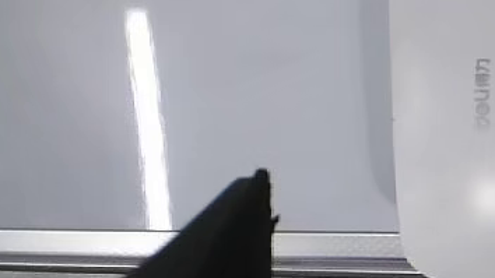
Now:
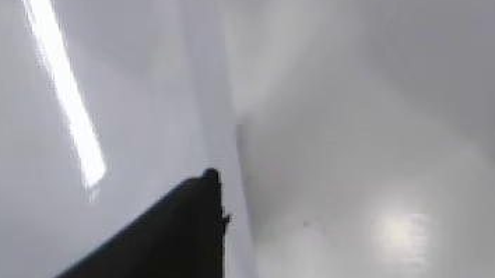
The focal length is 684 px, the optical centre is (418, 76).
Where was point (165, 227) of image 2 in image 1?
on the gripper
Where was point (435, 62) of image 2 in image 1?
out of view
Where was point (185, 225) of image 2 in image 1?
on the gripper
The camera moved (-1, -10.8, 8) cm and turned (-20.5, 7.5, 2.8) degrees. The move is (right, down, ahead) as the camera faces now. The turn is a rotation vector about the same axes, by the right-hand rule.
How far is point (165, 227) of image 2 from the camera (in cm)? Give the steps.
In image 1: it moves with the camera, so can't triangulate
Depth by eye ≈ 9.6 cm
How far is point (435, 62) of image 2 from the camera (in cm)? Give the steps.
In image 1: out of view, so can't triangulate
Depth by eye ≈ 11.6 cm
